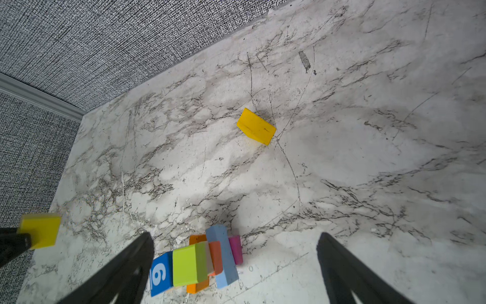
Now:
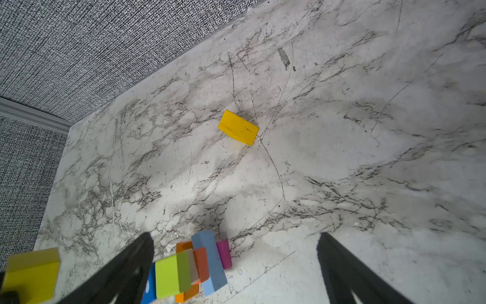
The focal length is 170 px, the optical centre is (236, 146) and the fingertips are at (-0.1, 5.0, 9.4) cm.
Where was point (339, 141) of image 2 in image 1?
[358, 147]
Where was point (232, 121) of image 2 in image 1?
[250, 119]
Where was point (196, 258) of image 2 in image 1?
[211, 250]
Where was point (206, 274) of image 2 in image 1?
[220, 267]
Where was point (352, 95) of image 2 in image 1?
[374, 102]
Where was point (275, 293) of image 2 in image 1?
[286, 293]
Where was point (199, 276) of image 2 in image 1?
[214, 268]
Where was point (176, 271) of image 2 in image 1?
[195, 260]
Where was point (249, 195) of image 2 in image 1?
[263, 194]
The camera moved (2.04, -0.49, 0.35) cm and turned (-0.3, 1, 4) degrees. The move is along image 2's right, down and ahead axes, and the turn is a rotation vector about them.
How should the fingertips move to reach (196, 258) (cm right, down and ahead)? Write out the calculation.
Match in image 1: (211, 250)
Lens distortion: small
With the camera's turn undone = (211, 250) rotated by (0.3, -1, -4) degrees = (215, 251)
Disparity in x = 215 - 196 = 19 px
Pixels from centre = 215 - 236 = -21 px
Depth = (focal length * move right - pixels from centre * move ahead) / disparity = (170 * 2.04 - (-21) * 0.35) / 19 = (346.8 - (-7.35)) / 19 = 354.15 / 19 = 18.6 cm
Right of the camera ≈ -4.3 cm
Down from the camera ≈ 11.4 cm
Offset = (right, down, depth) - fingertips = (-4.3, 11.4, 18.6) - (-0.1, 5.0, 9.4) = (-4.2, 6.4, 9.2) cm
If I closed now, would that point be between the fingertips? no
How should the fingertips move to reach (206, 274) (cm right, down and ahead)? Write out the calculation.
Match in image 1: (220, 267)
Lens distortion: small
With the camera's turn undone = (220, 267) rotated by (0.3, -1, -4) degrees = (226, 267)
Disparity in x = 226 - 206 = 20 px
Pixels from centre = 226 - 236 = -10 px
Depth = (focal length * move right - pixels from centre * move ahead) / disparity = (170 * 2.04 - (-10) * 0.35) / 20 = (346.8 - (-3.5)) / 20 = 350.3 / 20 = 17.5 cm
Right of the camera ≈ -3.0 cm
Down from the camera ≈ 12.3 cm
Offset = (right, down, depth) - fingertips = (-3.0, 12.3, 17.5) - (-0.1, 5.0, 9.4) = (-2.9, 7.3, 8.1) cm
If I closed now, would that point be between the fingertips? no
